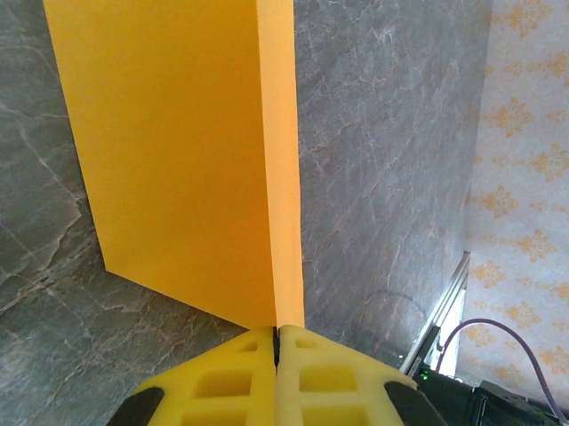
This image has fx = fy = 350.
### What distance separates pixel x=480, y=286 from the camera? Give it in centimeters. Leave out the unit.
66.6

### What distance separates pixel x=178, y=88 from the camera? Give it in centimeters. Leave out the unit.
7.5

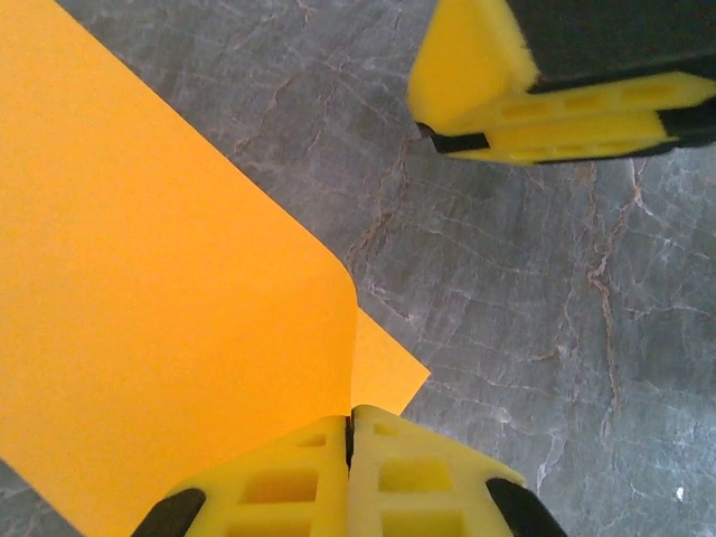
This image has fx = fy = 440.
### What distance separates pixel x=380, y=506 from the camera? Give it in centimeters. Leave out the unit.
5.8

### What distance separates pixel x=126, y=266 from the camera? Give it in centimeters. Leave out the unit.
13.3

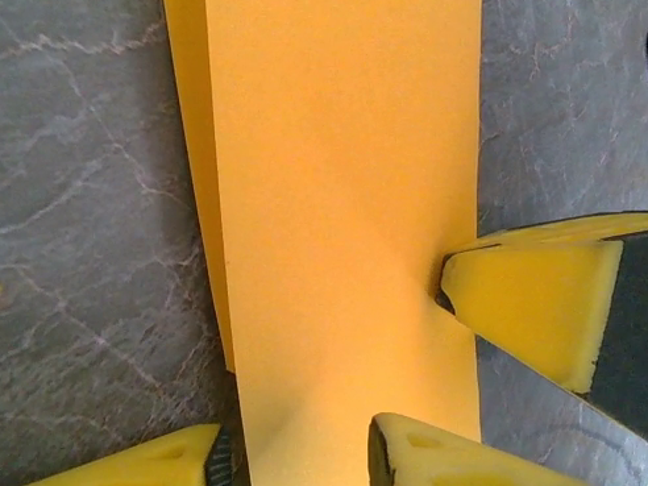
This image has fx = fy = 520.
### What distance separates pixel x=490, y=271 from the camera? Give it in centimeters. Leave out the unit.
12.6

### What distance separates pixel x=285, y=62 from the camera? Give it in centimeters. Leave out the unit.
9.8

